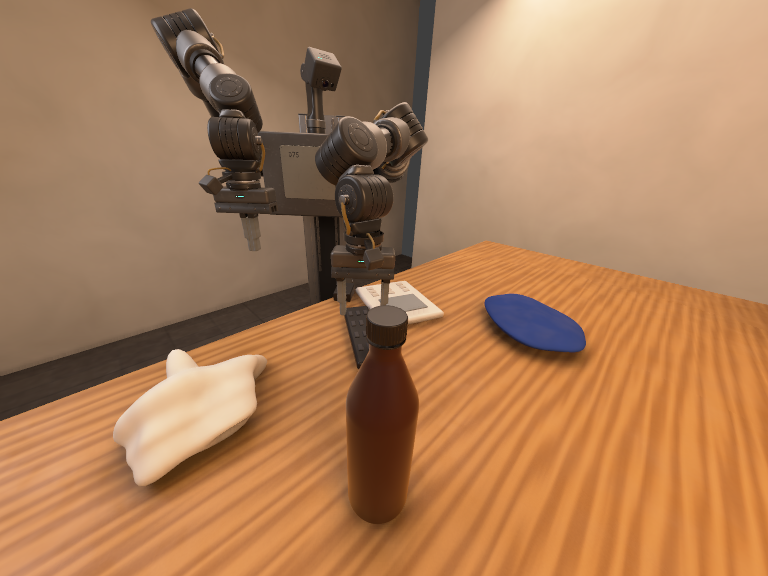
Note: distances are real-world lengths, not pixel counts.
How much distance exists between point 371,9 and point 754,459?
10.044ft

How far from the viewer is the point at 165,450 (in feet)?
0.978

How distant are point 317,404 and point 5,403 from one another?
185.9cm

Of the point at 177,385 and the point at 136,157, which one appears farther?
the point at 136,157

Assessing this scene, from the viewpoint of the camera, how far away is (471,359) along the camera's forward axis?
51.3 cm

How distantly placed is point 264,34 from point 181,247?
1443 millimetres

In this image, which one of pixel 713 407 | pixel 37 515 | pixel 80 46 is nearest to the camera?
pixel 37 515

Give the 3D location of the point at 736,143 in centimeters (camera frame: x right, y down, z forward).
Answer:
(133.1, -54.6, 101.6)

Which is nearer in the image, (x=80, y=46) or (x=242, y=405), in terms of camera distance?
(x=242, y=405)

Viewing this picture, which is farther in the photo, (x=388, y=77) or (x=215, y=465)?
(x=388, y=77)

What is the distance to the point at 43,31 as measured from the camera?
1144mm

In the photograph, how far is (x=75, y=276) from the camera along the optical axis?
1445 mm

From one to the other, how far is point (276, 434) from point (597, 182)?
1692 mm

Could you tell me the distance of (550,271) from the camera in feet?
3.169

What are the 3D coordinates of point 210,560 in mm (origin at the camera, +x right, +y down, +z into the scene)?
(-158, 248, 245)

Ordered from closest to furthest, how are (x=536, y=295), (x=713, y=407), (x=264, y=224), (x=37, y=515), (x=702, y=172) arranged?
(x=37, y=515), (x=713, y=407), (x=536, y=295), (x=702, y=172), (x=264, y=224)

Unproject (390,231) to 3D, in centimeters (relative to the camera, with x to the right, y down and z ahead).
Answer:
(7.6, -66.0, 314.7)

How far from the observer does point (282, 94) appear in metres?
1.872

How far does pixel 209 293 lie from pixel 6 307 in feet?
2.829

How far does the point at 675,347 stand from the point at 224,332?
2.076 meters

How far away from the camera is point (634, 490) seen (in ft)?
1.031

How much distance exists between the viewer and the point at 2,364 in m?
1.362

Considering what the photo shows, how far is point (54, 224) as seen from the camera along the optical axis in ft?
4.380
